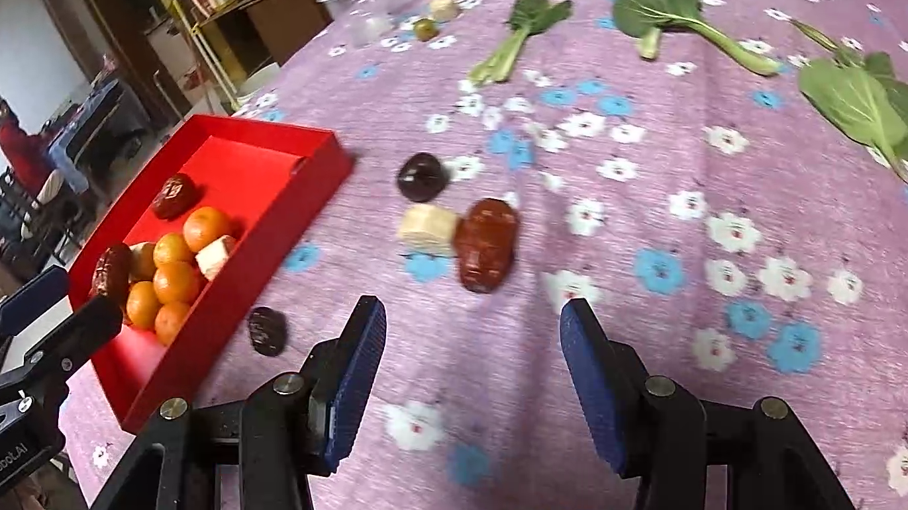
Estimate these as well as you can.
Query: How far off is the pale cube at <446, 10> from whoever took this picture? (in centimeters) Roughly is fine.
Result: Roughly 40 centimeters from the viewpoint.
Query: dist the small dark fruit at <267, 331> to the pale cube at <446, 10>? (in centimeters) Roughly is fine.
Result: I get 36 centimeters.
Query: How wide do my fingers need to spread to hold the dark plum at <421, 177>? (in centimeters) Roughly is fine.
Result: 3 centimeters, roughly.
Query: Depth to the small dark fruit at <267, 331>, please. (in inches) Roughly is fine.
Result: Roughly 7 inches.
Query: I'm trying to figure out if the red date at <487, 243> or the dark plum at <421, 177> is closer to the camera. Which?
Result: It looks like the red date is nearer.
